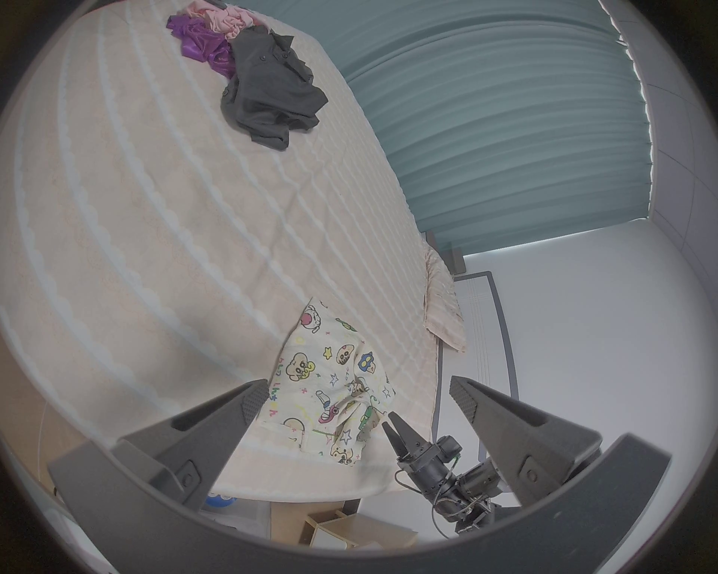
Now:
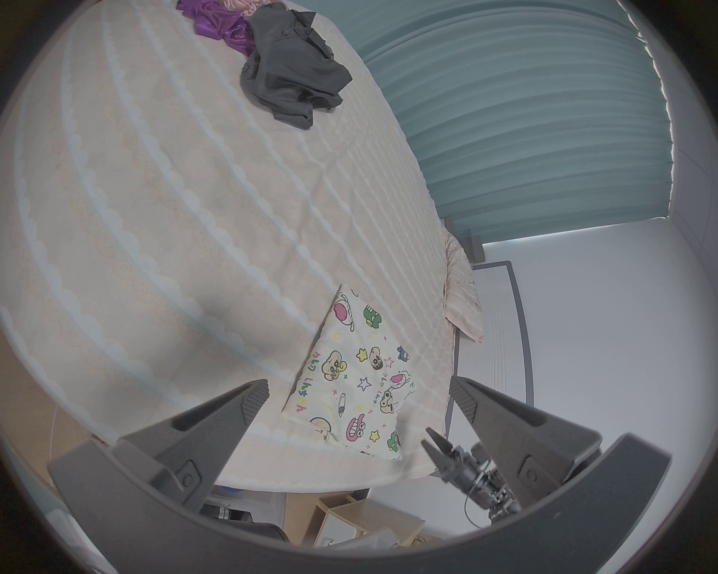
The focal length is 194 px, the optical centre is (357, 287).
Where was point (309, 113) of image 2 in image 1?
[285, 135]
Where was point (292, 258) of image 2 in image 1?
[264, 273]
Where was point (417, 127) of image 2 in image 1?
[398, 144]
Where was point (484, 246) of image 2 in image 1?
[464, 257]
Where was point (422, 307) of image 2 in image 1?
[400, 319]
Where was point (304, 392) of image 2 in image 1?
[274, 397]
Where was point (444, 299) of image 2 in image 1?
[424, 311]
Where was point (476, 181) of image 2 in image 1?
[455, 195]
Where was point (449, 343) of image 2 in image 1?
[432, 354]
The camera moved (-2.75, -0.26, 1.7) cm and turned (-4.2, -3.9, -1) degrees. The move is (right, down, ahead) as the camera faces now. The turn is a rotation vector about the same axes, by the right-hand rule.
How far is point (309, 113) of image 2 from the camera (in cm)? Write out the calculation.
In image 1: (285, 135)
Lens distortion: too large to triangulate
Estimated depth ≈ 28.4 cm
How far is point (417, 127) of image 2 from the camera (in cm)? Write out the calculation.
In image 1: (398, 144)
Lens distortion: too large to triangulate
Estimated depth ≈ 106.9 cm
